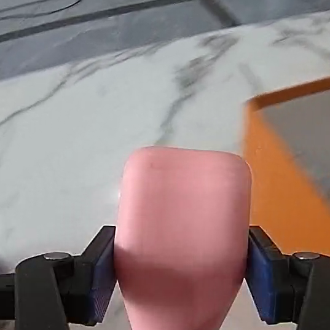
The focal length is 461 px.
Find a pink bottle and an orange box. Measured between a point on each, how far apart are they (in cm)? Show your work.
Pink bottle: pixel (183, 228), depth ≈ 12.9 cm
Orange box: pixel (307, 203), depth ≈ 27.4 cm
Offset across the image ≈ 7.7 cm
Depth offset = 27.4 - 12.9 = 14.5 cm
Straight-line distance = sqrt(offset across the image^2 + depth offset^2) = sqrt(7.7^2 + 14.5^2) = 16.4 cm
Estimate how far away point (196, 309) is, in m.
0.13
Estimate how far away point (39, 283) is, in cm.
9.1
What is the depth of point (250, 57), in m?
0.57
